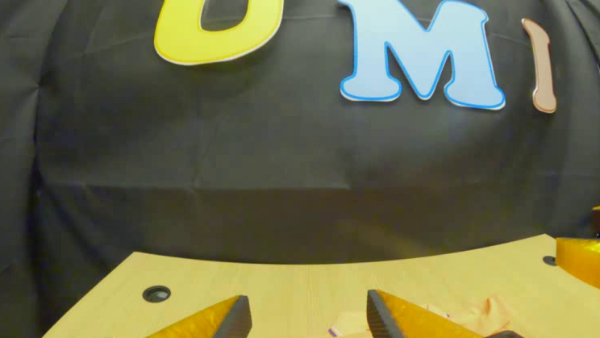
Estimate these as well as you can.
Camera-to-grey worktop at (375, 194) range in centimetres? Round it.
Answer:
No grey worktop in this image.
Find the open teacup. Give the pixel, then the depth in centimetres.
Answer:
Not in view.
Tell me the distance between the camera and the surface at (380, 3). Answer in centimetres. Round it.
Answer:
42
Locate the worktop and estimate the distance from the camera (centimetres).
Answer:
(290, 287), 41 cm
